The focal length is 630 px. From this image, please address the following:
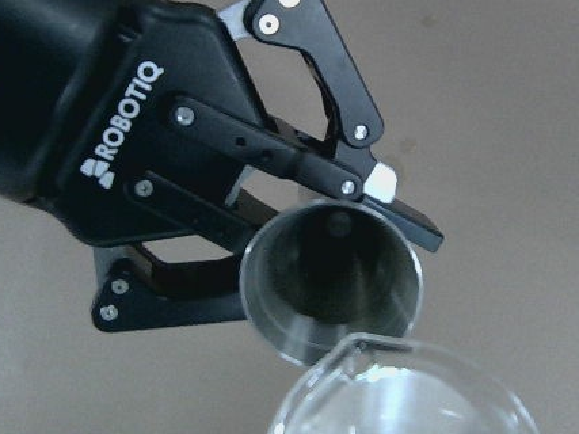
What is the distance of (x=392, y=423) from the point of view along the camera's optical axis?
130 mm

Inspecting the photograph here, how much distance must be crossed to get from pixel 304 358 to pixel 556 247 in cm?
25.4

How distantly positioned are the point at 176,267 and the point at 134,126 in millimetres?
56

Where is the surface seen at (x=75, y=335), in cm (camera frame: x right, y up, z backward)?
(-13.2, -7.3, -40.3)

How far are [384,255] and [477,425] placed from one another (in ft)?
0.177

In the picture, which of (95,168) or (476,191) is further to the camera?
(476,191)

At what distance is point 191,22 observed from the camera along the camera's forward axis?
167 millimetres

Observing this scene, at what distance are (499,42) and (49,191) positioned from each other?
288 mm

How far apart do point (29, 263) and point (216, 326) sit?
0.411 feet

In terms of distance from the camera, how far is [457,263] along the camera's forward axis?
0.370 meters

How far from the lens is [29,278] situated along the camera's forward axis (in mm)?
407

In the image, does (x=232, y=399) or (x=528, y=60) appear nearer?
(x=528, y=60)

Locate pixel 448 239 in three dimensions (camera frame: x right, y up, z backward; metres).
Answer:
(0.095, -0.013, -0.371)

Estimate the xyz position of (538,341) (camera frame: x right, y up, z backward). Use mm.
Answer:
(146, -73, -364)

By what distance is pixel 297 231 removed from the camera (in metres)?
0.193

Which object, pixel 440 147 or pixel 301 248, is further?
pixel 440 147

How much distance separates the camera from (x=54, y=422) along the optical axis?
1.325ft

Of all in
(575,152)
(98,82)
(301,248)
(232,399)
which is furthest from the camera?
(232,399)

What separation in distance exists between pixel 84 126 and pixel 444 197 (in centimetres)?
25.0

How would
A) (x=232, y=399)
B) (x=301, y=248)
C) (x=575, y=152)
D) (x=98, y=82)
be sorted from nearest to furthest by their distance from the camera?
(x=98, y=82) → (x=301, y=248) → (x=575, y=152) → (x=232, y=399)

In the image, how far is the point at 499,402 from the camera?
0.351 meters

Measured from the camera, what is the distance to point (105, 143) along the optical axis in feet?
0.571

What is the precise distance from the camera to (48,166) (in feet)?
0.555
